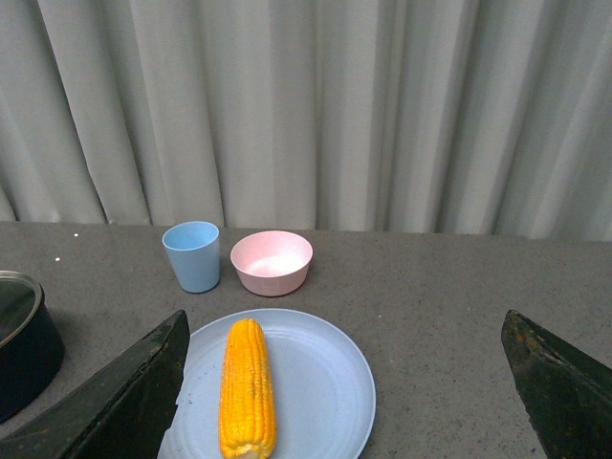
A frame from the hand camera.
**Question:** How far off is the surface at (220, 442) from whoever took this picture? (in centimeters) Answer in a sentence.
**Answer:** The z-distance from the camera to the surface at (220, 442) is 32.4 cm.

**Question:** Say the depth of the surface at (182, 291). (in centimeters) Answer in a sentence.
**Answer:** In camera coordinates, the surface at (182, 291) has a depth of 55.9 cm.

**Question:** distance from camera to the surface at (355, 89)? (in centimeters) Tell me briefly.
**Answer:** The surface at (355, 89) is at a depth of 58.5 cm.

**Question:** So how far is the surface at (355, 89) from the surface at (588, 225)? (in centimeters) Answer in a sentence.
**Answer:** The estimated distance from the surface at (588, 225) to the surface at (355, 89) is 48.8 cm.

**Question:** I want to know how far the surface at (348, 424) is from the camera. (in centimeters) Answer in a sentence.
**Answer:** The surface at (348, 424) appears at a camera distance of 36.5 cm.

**Question:** Which sits closer to the camera, the surface at (70, 218) or the surface at (487, 415), in this frame? Answer in a sentence.
**Answer:** In the depth comparison of the surface at (70, 218) and the surface at (487, 415), the closer one is the surface at (487, 415).

**Question:** what is distance of the surface at (588, 225) to the camera
(in centimeters) Answer in a sentence.
**Answer:** The range from the camera to the surface at (588, 225) is 67.8 cm.

